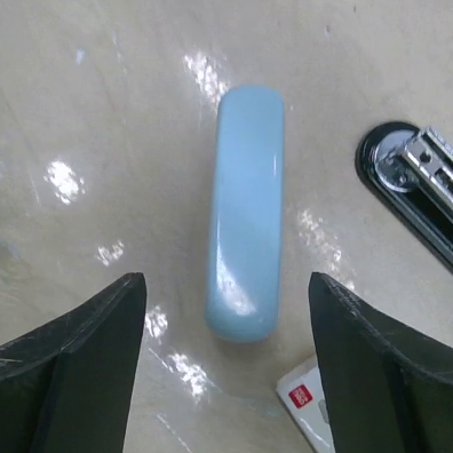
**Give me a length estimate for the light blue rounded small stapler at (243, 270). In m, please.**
about 0.099 m

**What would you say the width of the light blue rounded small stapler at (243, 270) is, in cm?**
about 2.6 cm

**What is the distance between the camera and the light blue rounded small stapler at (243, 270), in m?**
about 0.165 m

